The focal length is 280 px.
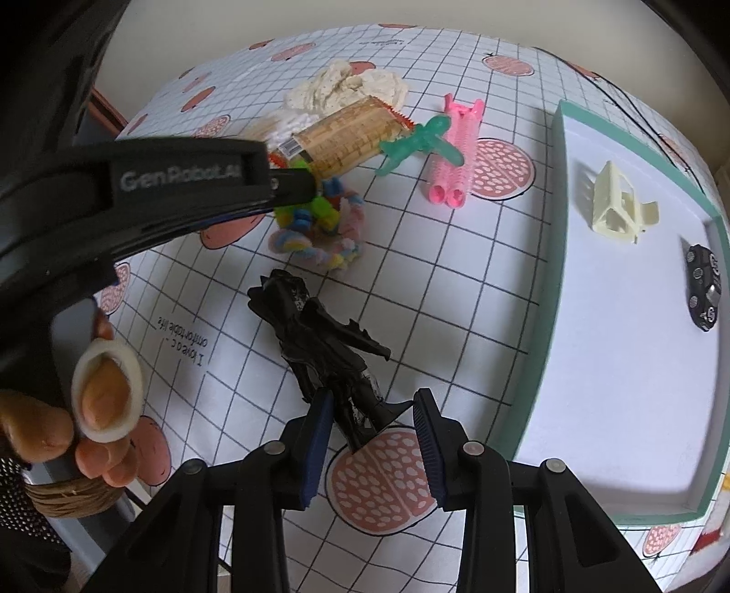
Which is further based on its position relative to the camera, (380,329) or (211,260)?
(211,260)

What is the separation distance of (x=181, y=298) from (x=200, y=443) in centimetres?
11.0

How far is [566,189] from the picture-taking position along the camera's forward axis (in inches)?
4.74

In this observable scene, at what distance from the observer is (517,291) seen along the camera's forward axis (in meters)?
0.143

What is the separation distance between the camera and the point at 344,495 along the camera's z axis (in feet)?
0.437

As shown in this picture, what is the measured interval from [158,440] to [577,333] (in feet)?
0.983

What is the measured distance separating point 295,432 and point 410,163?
18.1cm

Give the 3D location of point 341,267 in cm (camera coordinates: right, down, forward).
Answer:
(-1.7, -3.1, 16.1)

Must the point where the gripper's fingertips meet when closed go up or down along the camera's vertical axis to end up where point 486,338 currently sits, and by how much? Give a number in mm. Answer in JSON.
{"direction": "up", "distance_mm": 28}

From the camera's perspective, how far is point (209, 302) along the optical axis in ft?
0.579

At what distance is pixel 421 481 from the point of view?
129 millimetres

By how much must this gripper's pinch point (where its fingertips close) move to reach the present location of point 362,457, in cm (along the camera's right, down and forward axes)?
(-0.5, 3.6, 0.8)

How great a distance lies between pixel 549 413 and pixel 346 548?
138 mm

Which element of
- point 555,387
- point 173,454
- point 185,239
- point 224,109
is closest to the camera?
point 555,387

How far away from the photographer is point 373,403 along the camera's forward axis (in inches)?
4.82

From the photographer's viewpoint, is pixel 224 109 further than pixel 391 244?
Yes

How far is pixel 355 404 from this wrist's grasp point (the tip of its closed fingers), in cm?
1.1

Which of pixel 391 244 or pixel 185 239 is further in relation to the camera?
pixel 185 239

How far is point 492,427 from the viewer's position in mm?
129

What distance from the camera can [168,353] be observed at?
174 mm

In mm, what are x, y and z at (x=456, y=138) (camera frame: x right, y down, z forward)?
(56, -118, 147)

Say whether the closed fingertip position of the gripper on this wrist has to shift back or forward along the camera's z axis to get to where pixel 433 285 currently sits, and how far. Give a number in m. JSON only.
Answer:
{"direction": "forward", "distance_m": 0.023}

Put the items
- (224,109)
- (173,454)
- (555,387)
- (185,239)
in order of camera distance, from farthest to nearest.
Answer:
(224,109) → (185,239) → (173,454) → (555,387)

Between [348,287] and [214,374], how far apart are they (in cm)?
10.6

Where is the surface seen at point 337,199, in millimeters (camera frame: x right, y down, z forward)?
(-18, -68, 145)

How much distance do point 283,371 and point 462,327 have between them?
10.3 centimetres

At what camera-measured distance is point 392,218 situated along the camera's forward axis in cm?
16.6
